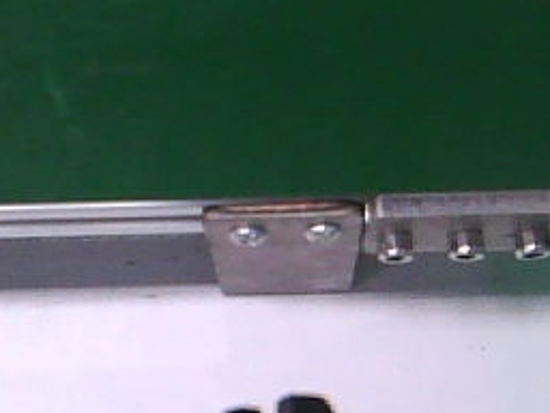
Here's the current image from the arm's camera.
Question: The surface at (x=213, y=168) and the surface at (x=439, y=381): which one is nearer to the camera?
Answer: the surface at (x=213, y=168)

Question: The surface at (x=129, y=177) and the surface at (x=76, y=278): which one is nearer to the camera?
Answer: the surface at (x=129, y=177)

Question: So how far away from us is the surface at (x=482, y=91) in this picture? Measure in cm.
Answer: about 22.2 cm

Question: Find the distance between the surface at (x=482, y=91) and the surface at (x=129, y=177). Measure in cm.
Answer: about 7.5 cm

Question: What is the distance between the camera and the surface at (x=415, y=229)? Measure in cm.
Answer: about 21.8 cm

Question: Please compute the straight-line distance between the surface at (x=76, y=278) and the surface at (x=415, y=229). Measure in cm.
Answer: about 9.5 cm

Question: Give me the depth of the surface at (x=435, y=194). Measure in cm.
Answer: about 21.5 cm

